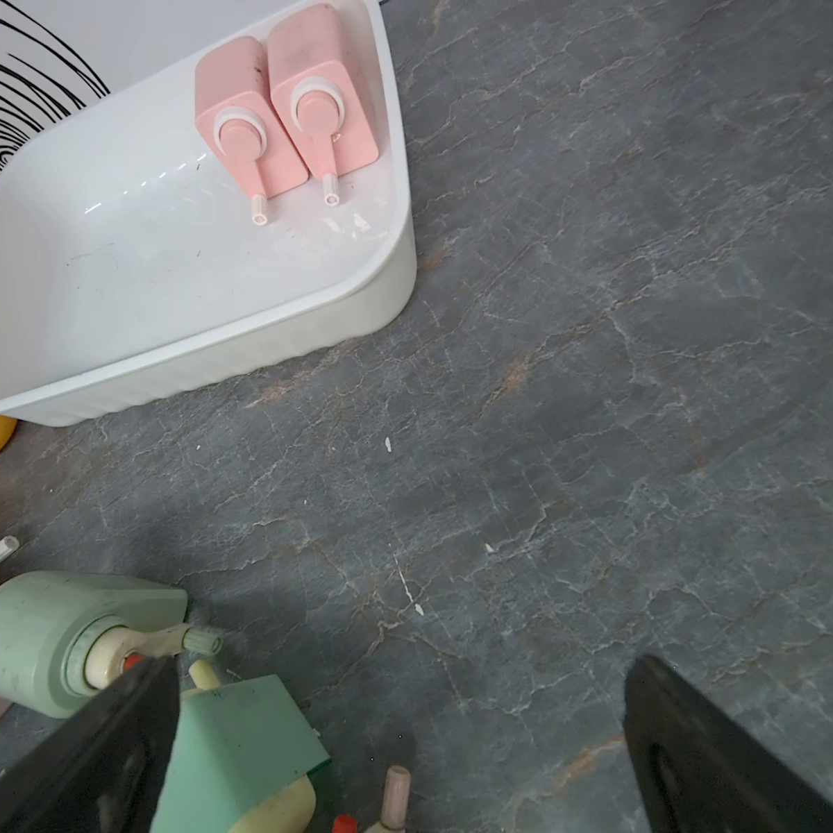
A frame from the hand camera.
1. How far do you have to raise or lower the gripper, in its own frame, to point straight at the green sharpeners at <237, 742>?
Estimate: 11.3 cm down.
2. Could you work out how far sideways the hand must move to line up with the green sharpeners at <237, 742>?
Close to 6.8 cm left.
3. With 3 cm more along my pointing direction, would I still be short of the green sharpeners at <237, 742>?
yes
